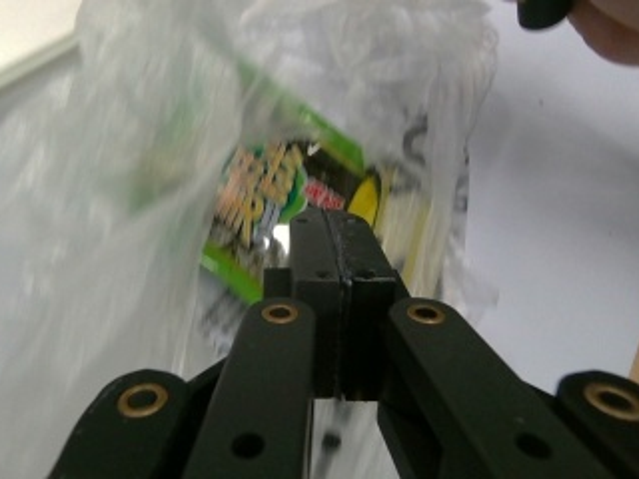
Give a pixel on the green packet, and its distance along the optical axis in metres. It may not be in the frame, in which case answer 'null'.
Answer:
(258, 196), 0.199 m
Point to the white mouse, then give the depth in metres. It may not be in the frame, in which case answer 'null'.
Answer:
null
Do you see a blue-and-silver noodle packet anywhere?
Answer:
no
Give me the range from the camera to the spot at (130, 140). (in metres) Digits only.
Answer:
0.209
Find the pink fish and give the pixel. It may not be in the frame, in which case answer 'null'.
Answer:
null
